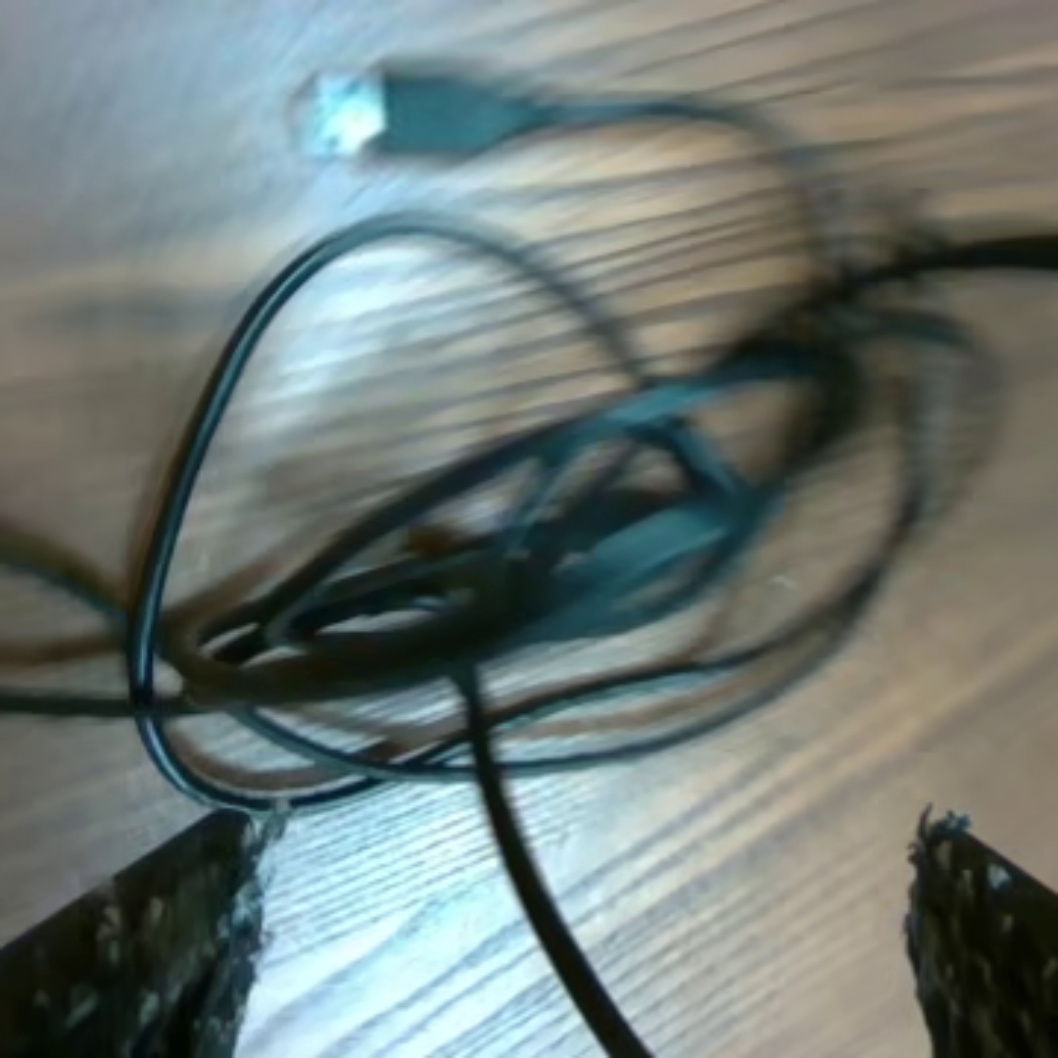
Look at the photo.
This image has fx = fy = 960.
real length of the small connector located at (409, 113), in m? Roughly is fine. 0.05 m.
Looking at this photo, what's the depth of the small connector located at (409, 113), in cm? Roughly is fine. 19 cm.
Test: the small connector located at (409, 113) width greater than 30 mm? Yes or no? No.
